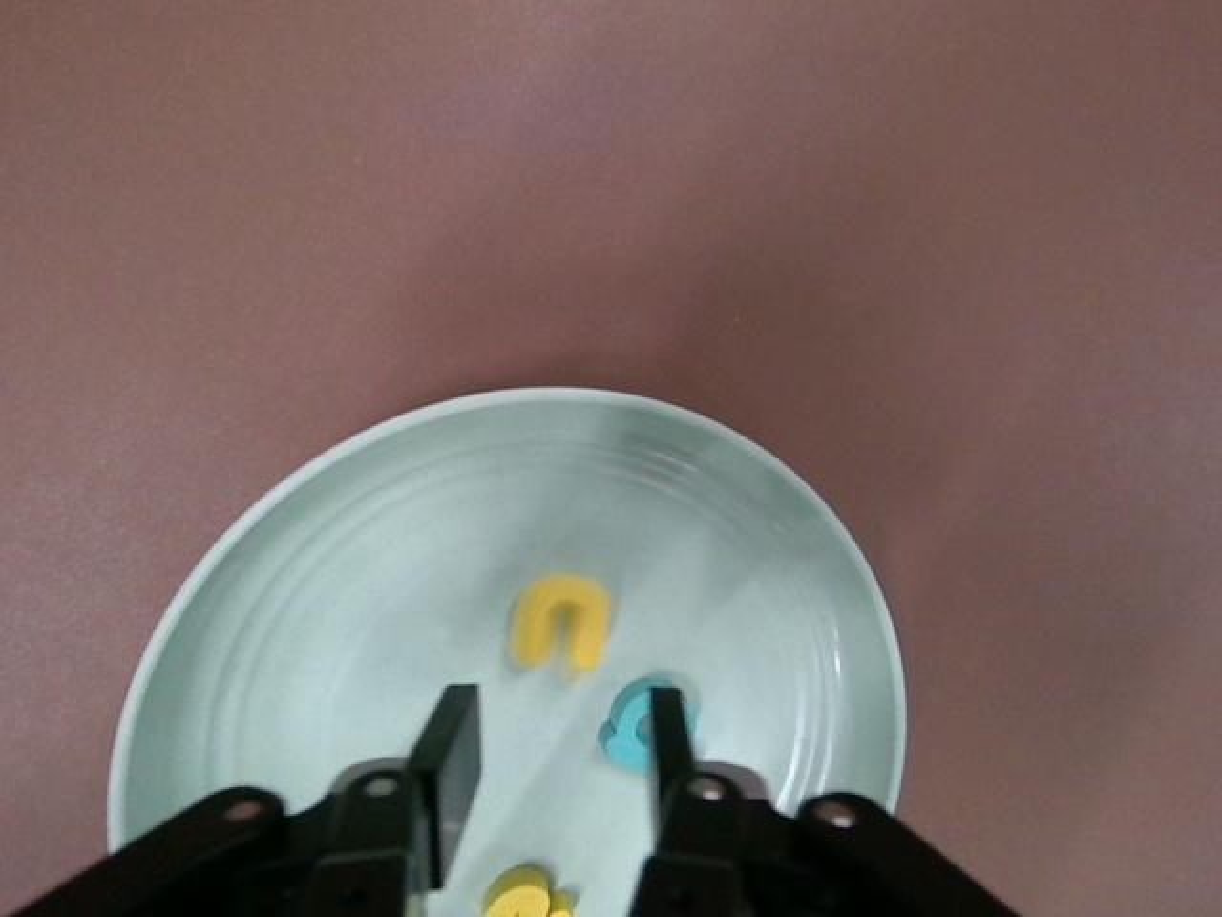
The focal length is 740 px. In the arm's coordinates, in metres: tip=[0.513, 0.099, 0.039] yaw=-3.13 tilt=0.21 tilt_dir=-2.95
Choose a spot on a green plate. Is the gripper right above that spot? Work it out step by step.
Green plate: at (344, 574)
Spot straight below the gripper: (543, 666)
Error right in the image ≈ -0.051 m
Error up in the image ≈ 0.030 m
Image right, in the arm's axes = (cos(yaw), sin(yaw)) = (cos(-3.13), sin(-3.13)) = (-1.000, -0.012)
Image up, in the arm's axes = (-sin(yaw), cos(yaw)) = (0.012, -1.000)
Move = error right · image right + error up · image up = -0.051 · (-1.000, -0.012) + 0.030 · (0.012, -1.000) = (0.051, -0.029) m
New position = tip + move = (0.513, 0.099) + (0.051, -0.029) = (0.564, 0.070) m
Length of the move = √(0.051² + (-0.029)²) = 0.059 m
Lined up (within 0.02 m)? 0.059 ≥ 0.02, so no
